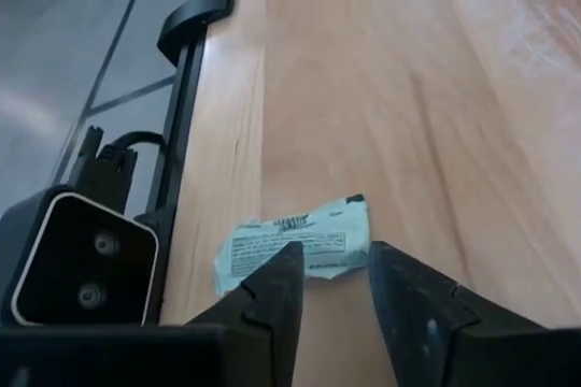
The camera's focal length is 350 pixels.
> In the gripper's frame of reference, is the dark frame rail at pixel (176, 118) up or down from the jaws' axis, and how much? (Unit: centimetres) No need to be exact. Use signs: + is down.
-3
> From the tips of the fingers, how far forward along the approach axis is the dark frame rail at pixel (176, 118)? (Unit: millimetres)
62
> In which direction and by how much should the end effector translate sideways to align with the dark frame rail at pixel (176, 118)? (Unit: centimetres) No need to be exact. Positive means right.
-7
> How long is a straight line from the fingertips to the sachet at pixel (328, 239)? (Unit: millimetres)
10
